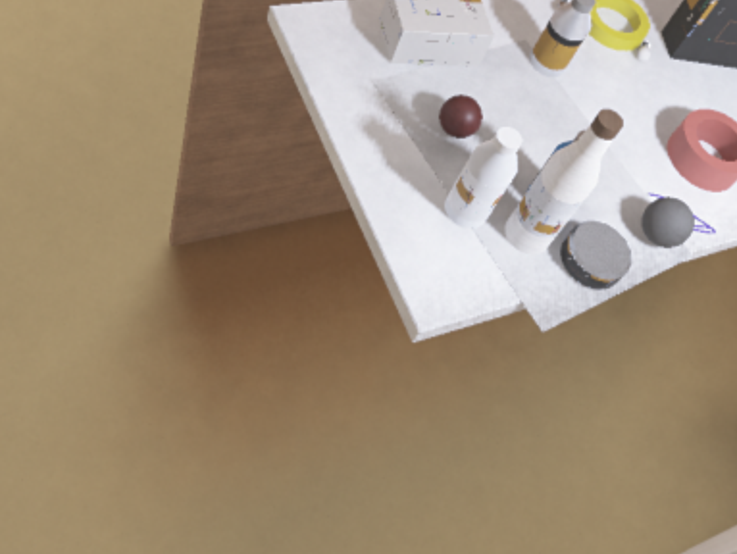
1. Can you tell how far the ball at [668, 222] is from the camera? Roughly is fine.
~111 cm.
2. Report the depth value at the box at [435, 27]. Roughly is fine.
~117 cm.
3. Range to the spot at pixel [736, 266]? Roughly is fine.
~245 cm.
